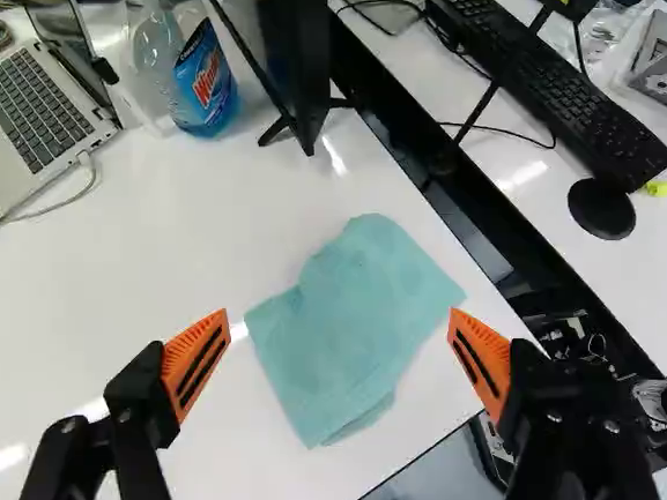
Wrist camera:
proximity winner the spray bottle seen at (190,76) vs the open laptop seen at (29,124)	spray bottle
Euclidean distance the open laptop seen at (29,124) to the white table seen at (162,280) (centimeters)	34.5
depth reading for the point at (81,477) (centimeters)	9.6
